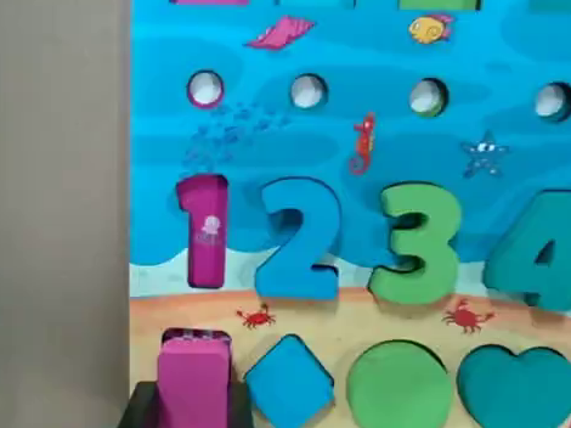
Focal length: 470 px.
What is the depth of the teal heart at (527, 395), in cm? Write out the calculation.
Actual size ≈ 3.7 cm
Opposite edges: (479, 347), (557, 426)
Size in pixels = sqrt((557 - 479)^2 + (426 - 347)^2) = 111 px
Distance from the camera = focal length * actual size / size in pixels = 470 * 3.7 / 111 = 15.7 cm
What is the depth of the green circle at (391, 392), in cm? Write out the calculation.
Actual size ≈ 3.5 cm
Opposite edges: (348, 392), (452, 392)
Size in pixels = 452 - 348 = 104 px
Distance from the camera = focal length * actual size / size in pixels = 470 * 3.5 / 104 = 15.8 cm
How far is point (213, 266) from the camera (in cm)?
16.1
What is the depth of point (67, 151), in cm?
16.2
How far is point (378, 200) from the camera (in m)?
0.154
